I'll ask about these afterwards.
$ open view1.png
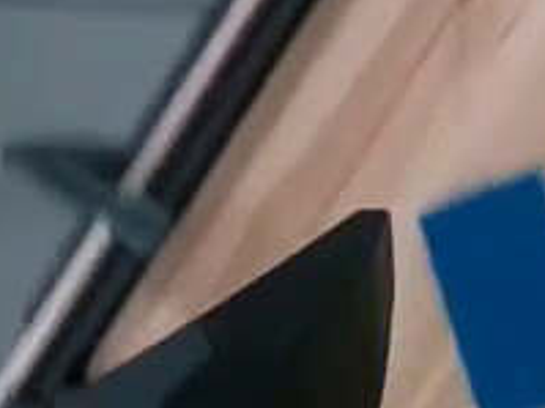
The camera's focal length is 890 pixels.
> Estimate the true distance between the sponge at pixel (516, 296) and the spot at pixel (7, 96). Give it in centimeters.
138.5 cm
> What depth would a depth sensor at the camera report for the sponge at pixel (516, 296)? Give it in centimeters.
39.9 cm
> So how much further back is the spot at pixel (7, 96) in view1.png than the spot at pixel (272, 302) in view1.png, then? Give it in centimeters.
156.9 cm
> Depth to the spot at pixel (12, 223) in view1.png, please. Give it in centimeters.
164.4 cm
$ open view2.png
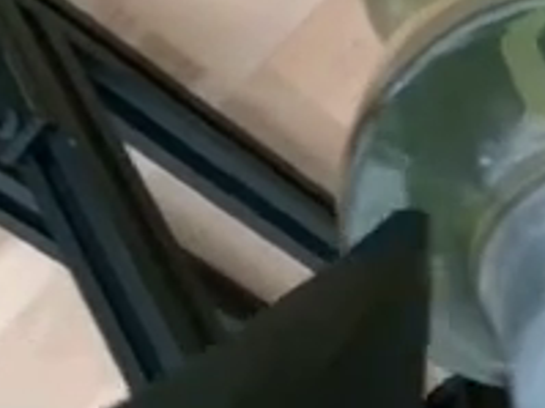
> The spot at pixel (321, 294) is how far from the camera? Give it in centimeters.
8.3 cm
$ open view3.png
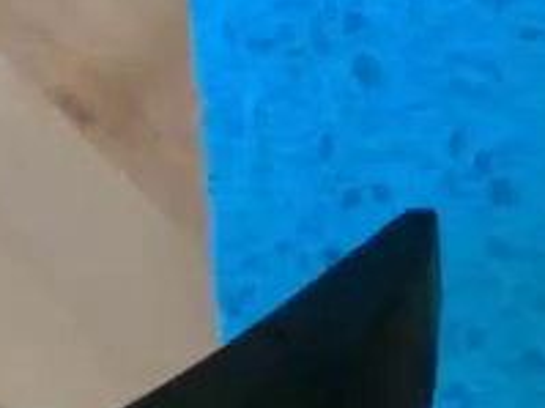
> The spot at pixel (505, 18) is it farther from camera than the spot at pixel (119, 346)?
no
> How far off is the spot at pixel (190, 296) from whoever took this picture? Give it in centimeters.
16.0 cm
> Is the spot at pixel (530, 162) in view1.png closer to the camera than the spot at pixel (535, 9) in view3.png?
no
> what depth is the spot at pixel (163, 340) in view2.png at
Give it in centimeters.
24.3 cm
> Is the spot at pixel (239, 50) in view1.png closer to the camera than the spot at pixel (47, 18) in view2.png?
no
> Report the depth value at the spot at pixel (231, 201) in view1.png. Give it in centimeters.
47.9 cm
